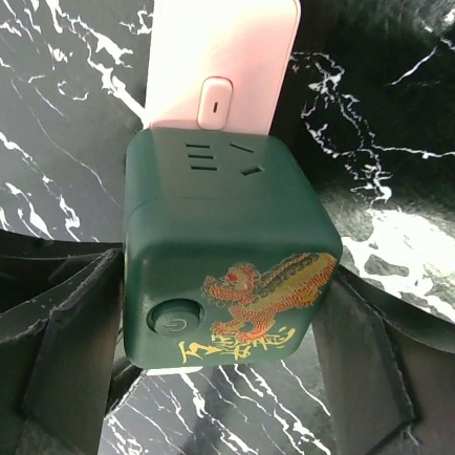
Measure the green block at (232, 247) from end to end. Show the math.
Real size ~ 7.4 cm
Edge pixels: (232, 133), (232, 363)
Size in the image = 363 - 133 = 230 px
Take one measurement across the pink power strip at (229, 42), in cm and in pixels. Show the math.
Real size ~ 4.2 cm
Edge pixels: (152, 35), (290, 48)
Size in the image = sqrt((290 - 152)**2 + (48 - 35)**2) = 139 px
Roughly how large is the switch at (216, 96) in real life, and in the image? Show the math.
Real size ~ 1.7 cm
Edge pixels: (211, 129), (219, 78)
Size in the image = sqrt((219 - 211)**2 + (129 - 78)**2) = 52 px
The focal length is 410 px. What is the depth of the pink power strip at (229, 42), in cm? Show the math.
Depth = focal length * real size / size in the image = 410 * 4.2 / 139 = 12.4 cm
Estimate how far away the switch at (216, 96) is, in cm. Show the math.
Depth = focal length * real size / size in the image = 410 * 1.7 / 52 = 13.4 cm
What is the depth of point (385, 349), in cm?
7.7
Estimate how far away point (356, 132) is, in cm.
15.1
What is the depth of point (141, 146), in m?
0.128
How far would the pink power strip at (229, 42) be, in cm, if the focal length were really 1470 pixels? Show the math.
Depth = focal length * real size / size in the image = 1470 * 4.2 / 139 = 44.4 cm
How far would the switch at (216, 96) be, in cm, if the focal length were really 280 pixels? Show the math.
Depth = focal length * real size / size in the image = 280 * 1.7 / 52 = 9.2 cm
